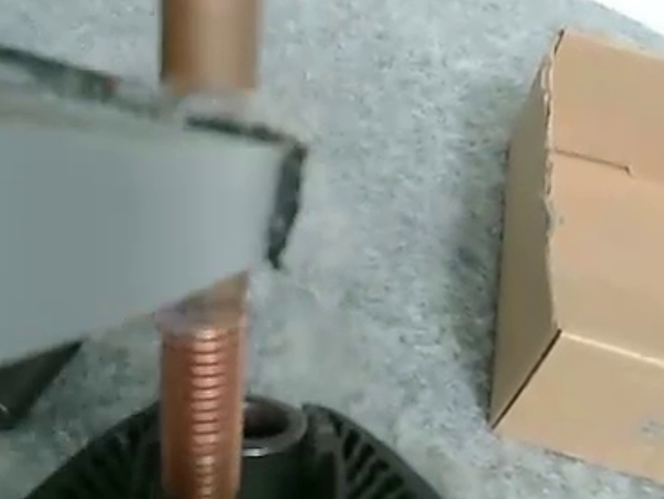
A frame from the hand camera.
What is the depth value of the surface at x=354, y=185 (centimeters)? It's 30.5 centimeters away.
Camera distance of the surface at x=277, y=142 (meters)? The camera is 0.079 meters from the surface at x=277, y=142.
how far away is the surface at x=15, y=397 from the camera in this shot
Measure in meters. The depth is 0.206 meters.
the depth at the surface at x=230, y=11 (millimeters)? Approximately 78 millimeters.
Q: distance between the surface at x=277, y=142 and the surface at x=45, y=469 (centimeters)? 15.6 centimeters
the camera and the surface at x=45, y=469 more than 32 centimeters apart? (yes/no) no
